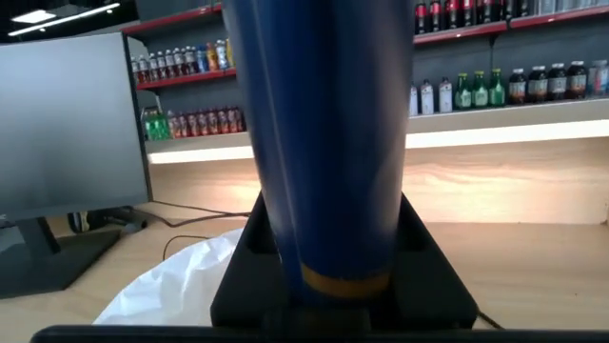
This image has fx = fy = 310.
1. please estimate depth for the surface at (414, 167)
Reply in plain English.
Its depth is about 0.536 meters.
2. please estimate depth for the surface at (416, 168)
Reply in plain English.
Its depth is about 0.536 meters.
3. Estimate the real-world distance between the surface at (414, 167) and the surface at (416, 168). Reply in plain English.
Close to 0.004 meters.
